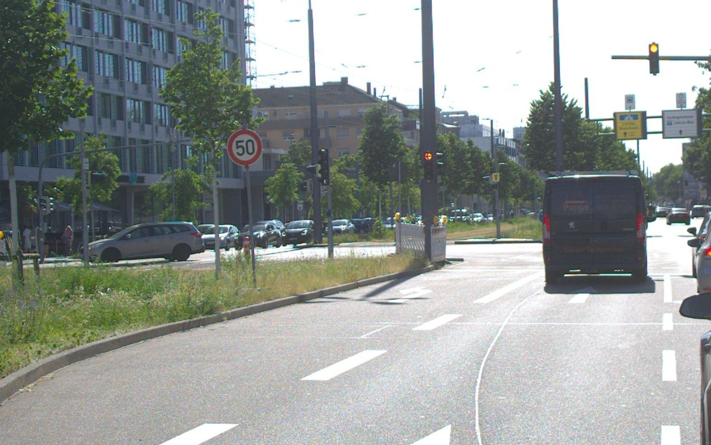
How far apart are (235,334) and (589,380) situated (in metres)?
6.57

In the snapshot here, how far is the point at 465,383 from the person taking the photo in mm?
13828

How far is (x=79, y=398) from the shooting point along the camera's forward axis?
1305cm

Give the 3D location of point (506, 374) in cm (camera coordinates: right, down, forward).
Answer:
(141, 140, 1475)

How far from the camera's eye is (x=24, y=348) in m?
14.6

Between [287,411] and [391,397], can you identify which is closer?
[287,411]

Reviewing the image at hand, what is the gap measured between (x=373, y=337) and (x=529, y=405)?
697 cm

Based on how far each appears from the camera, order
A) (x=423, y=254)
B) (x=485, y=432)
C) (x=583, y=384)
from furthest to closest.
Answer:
(x=423, y=254) > (x=583, y=384) > (x=485, y=432)

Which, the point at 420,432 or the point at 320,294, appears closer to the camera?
the point at 420,432

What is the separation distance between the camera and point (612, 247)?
1228 inches

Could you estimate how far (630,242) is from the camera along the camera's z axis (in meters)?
31.2

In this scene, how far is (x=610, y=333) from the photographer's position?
1938 cm

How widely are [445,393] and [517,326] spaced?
728 cm

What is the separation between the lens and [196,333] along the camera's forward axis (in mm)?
19715

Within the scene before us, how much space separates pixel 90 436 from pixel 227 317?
411 inches

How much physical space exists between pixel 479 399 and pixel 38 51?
40.3 feet

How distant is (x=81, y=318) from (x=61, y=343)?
293 cm

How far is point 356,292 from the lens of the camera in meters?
28.8

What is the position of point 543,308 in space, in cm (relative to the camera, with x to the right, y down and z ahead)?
(288, 131, 2426)

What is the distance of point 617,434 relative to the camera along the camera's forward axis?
1077 cm

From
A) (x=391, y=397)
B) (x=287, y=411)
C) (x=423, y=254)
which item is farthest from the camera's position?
(x=423, y=254)

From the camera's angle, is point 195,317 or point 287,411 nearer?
point 287,411

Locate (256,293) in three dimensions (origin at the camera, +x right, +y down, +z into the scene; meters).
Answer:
(-1.54, 1.09, 24.50)
